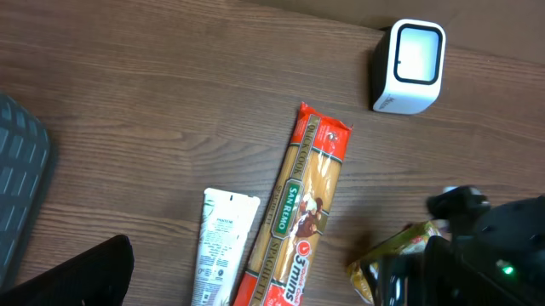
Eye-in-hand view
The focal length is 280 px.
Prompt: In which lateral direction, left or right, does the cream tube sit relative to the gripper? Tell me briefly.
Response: Relative to my fingers, the cream tube is on my left.

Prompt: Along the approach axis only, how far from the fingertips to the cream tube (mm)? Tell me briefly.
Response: Along the tool axis, the cream tube sits beyond the tool tip by 228 millimetres.

